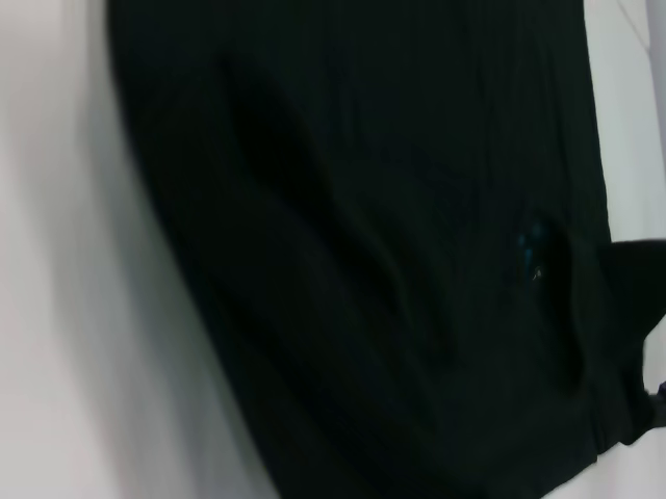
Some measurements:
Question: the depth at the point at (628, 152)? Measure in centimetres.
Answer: about 67.3 centimetres

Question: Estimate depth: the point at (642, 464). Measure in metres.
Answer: about 0.566 metres

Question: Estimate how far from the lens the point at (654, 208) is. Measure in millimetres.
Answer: about 759 millimetres

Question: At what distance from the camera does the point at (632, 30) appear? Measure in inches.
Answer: about 30.3 inches

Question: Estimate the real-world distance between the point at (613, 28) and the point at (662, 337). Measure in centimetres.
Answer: about 34.2 centimetres

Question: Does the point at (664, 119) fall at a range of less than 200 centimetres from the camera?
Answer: yes

